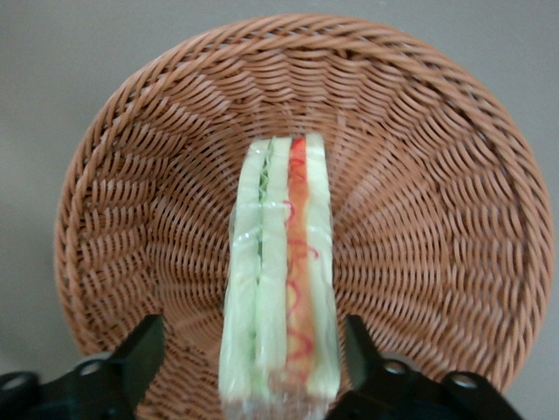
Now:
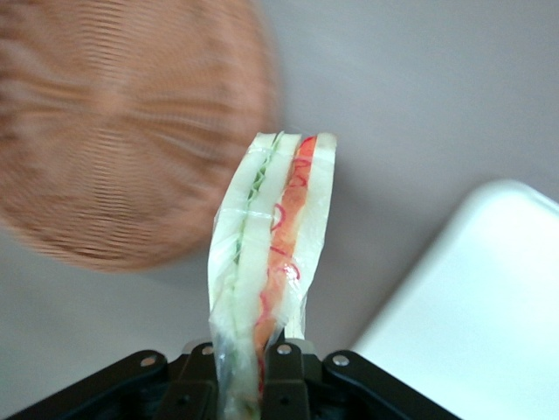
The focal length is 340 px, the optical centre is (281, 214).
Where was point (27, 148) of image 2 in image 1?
[154, 283]
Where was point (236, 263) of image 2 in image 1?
moved
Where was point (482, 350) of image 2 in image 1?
out of view
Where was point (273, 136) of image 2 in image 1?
moved
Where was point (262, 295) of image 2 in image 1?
moved
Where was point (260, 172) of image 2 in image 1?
moved
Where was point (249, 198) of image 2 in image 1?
moved
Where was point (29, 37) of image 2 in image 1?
[205, 162]
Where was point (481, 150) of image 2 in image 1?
out of view
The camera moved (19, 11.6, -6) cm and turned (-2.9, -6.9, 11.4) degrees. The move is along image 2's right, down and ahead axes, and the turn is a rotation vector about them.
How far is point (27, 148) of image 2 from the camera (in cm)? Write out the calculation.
Match in image 1: (154, 283)
Lens distortion: small
With the camera's turn undone = (154, 283) rotated by (2.9, 6.9, -11.4) degrees = (213, 282)
Shift in x = 213 - 27 = 186 px
Pixels from centre = 213 - 281 = -68 px
Depth = (focal length * move right - pixels from centre * move ahead) / shift = (340 * 19 - (-68) * (-6)) / 186 = (6460 - 408) / 186 = 6052 / 186 = 32.5 cm
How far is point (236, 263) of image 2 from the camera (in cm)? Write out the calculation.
Match in image 1: it moved, so can't triangulate
Depth ~ 13.6 cm
